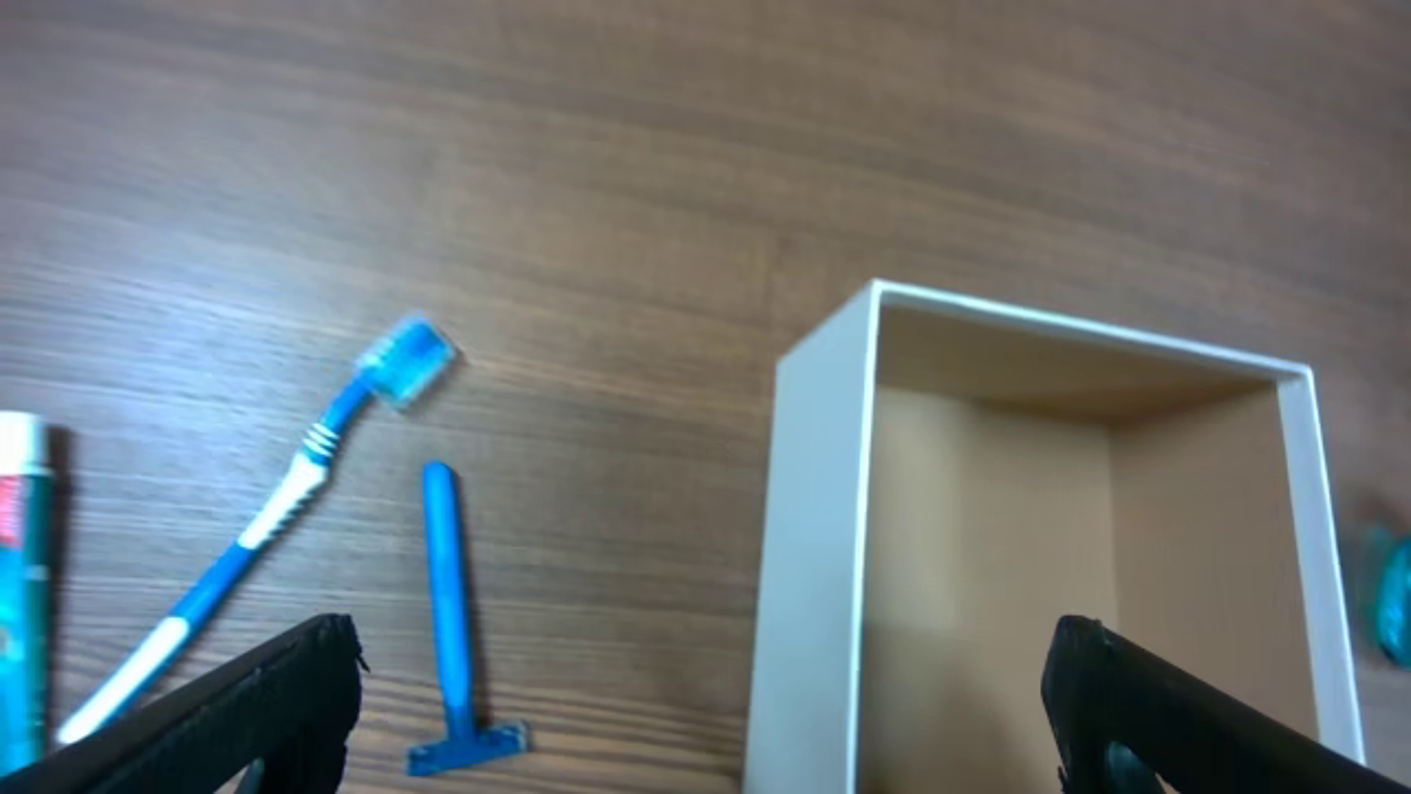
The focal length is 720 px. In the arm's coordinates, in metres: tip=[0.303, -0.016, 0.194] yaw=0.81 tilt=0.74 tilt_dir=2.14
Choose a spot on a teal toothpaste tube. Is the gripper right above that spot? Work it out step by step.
Teal toothpaste tube: at (31, 459)
Where the gripper would land: (593, 610)
Error right in the image ≈ -0.199 m
Error up in the image ≈ 0.049 m
Image right, in the arm's axes = (cos(yaw), sin(yaw)) = (cos(0.81), sin(0.81)) = (0.689, 0.724)
Image up, in the arm's axes = (-sin(yaw), cos(yaw)) = (-0.724, 0.689)
Move = error right × image right + error up × image up = -0.199 × (0.689, 0.724) + 0.049 × (-0.724, 0.689) = (-0.173, -0.110) m
Goal = tip + move = (0.303, -0.016) + (-0.173, -0.110) = (0.130, -0.126) m
Distance to move = √((-0.173)² + (-0.110)²) = 0.205 m
Lined up (within 0.02 m)? 0.205 ≥ 0.02, so no
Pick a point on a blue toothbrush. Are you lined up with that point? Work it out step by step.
Blue toothbrush: at (408, 356)
Where the gripper would land: (593, 610)
Error right in the image ≈ -0.080 m
Error up in the image ≈ 0.099 m
Image right, in the arm's axes = (cos(yaw), sin(yaw)) = (cos(0.81), sin(0.81)) = (0.689, 0.724)
Image up, in the arm's axes = (-sin(yaw), cos(yaw)) = (-0.724, 0.689)
Move = error right × image right + error up × image up = -0.080 × (0.689, 0.724) + 0.099 × (-0.724, 0.689) = (-0.127, 0.010) m
Goal = tip + move = (0.303, -0.016) + (-0.127, 0.010) = (0.176, -0.006) m
Distance to move = √((-0.127)² + 0.010²) = 0.127 m
Lined up (within 0.02 m)? 0.127 ≥ 0.02, so no
